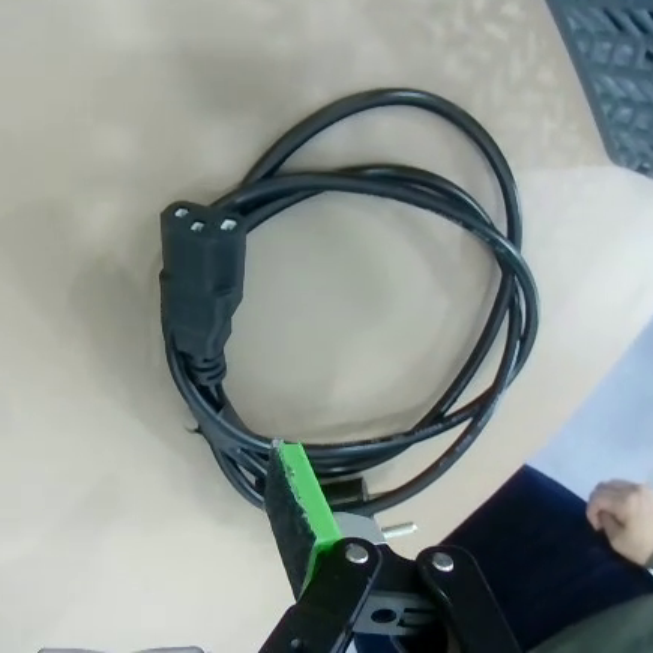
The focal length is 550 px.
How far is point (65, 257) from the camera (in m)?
0.16
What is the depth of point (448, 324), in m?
0.23
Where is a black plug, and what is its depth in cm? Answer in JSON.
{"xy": [203, 239], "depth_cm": 13.8}
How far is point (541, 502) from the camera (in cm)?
57.9
